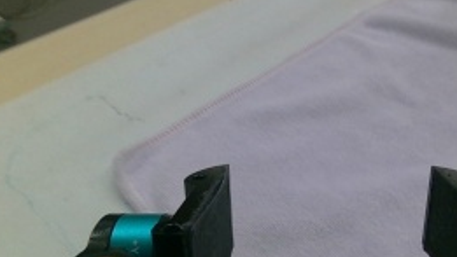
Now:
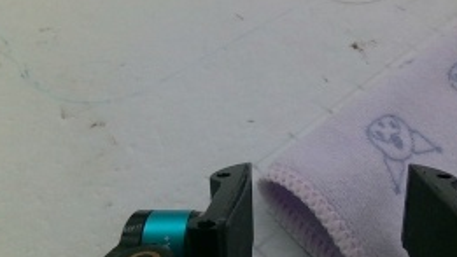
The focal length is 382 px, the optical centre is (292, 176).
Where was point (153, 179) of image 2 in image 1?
out of view
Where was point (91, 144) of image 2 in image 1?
out of view
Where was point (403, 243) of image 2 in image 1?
on the gripper
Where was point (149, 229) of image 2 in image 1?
on the gripper
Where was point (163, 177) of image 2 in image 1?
out of view
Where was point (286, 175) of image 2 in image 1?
out of view
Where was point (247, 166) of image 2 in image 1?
on the gripper
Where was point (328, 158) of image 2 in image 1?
out of view
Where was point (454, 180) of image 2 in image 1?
on the gripper
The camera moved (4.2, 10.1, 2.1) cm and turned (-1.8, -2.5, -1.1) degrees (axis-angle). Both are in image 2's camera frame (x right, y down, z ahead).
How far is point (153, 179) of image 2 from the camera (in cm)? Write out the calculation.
Same point in image 1: out of view, so can't triangulate
Depth ≈ 13.0 cm
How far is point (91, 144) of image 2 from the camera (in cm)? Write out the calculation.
Same point in image 1: out of view, so can't triangulate
Depth ≈ 13.6 cm
